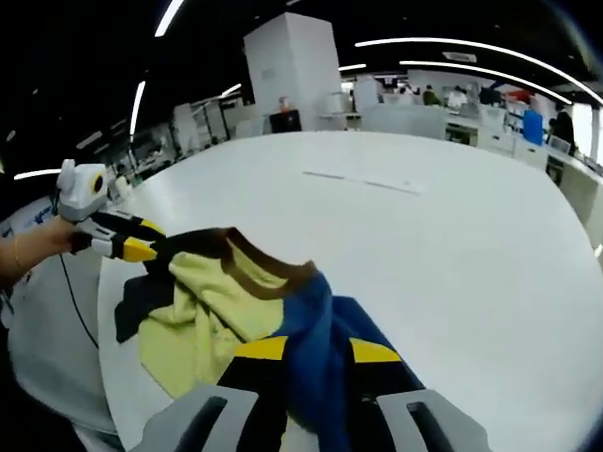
Prompt: How far is the spot at pixel x=293, y=209 to the spot at pixel x=220, y=179?
A: 0.23 meters
B: 0.72 meters
C: 1.28 meters
D: 0.40 meters
Response: D: 0.40 meters

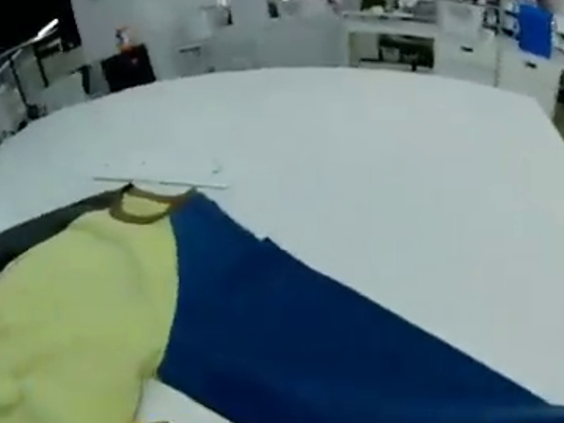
Prompt: How far is the spot at pixel x=478, y=104 to the spot at pixel x=49, y=332?
A: 0.38 meters
B: 1.43 meters
C: 0.74 meters
Response: C: 0.74 meters

